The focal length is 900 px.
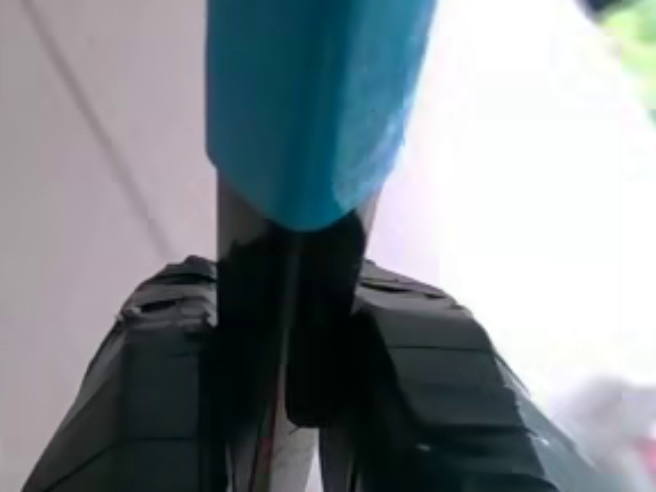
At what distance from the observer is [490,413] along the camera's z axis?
0.227 ft

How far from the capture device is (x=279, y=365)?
77mm

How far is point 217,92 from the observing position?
2.37 inches

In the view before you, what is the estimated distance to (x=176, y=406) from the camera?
0.227ft

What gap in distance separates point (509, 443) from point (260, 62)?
0.03m

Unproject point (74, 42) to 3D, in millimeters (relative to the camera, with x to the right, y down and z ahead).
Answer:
(-85, -69, 293)

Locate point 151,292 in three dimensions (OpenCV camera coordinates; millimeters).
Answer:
(-19, 5, 94)

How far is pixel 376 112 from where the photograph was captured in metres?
0.06

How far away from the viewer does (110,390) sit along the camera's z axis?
71mm

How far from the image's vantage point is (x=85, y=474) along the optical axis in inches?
2.51

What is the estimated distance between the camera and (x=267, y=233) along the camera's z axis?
0.07 meters

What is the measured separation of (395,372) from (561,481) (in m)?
0.01

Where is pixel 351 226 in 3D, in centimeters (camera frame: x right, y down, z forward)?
(0.2, -0.1, 6.8)

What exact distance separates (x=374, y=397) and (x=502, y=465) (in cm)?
1.2

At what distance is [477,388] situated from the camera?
0.07 metres

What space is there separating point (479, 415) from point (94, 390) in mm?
31
